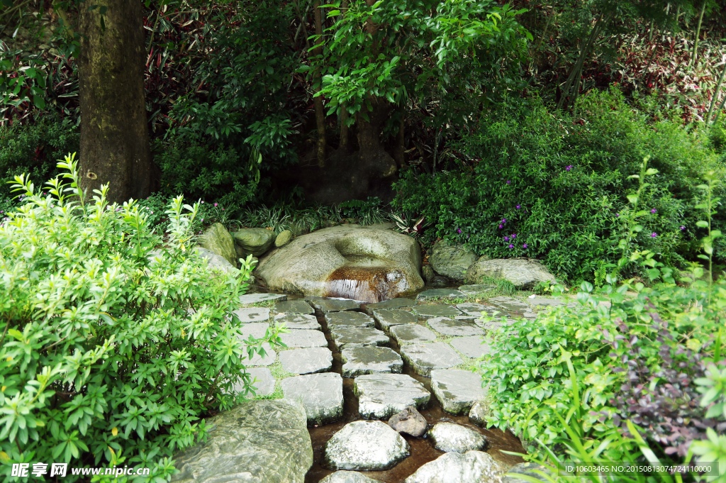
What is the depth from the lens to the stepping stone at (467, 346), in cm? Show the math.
Edge pixels: (454, 347), (487, 344)
Physical size across the view ≈ 23.8 cm
Size in the image = √((487 − 454)² + (347 − 344)²) = 33 px
Focal length ≈ 440 px
Distance from the camera = focal length × physical size / size in the image = 440 × 23.8 / 33 = 317.3 cm
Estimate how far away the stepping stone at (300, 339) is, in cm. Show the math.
Edge pixels: (280, 338), (325, 338)
Physical size across the view ≈ 32.6 cm
Size in the image = 325 − 280 = 45 px
Distance from the camera = focal length × physical size / size in the image = 440 × 32.6 / 45 = 318.8 cm
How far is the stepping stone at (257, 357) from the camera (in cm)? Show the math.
Edge pixels: (242, 353), (276, 353)
Physical size across the view ≈ 21.4 cm
Size in the image = 276 − 242 = 34 px
Distance from the camera = focal length × physical size / size in the image = 440 × 21.4 / 34 = 276.9 cm
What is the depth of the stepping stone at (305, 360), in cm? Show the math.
Edge pixels: (279, 361), (332, 356)
Physical size across the view ≈ 34.0 cm
Size in the image = √((332 − 279)² + (361 − 356)²) = 53 px
Distance from the camera = focal length × physical size / size in the image = 440 × 34.0 / 53 = 282.3 cm
